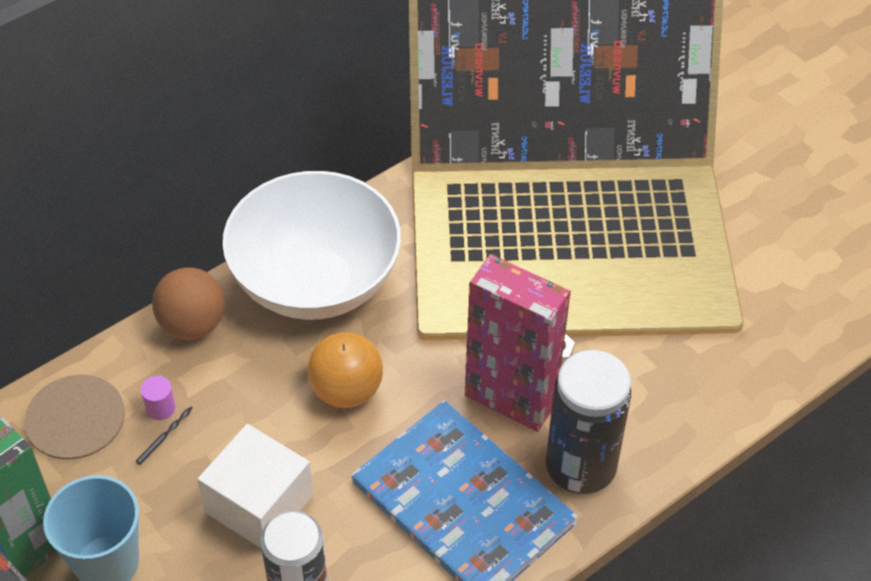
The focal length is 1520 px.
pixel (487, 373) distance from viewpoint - 1.47 m
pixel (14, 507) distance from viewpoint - 1.32 m
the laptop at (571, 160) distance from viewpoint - 1.70 m
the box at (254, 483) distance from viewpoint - 1.39 m
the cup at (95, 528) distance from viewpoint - 1.41 m
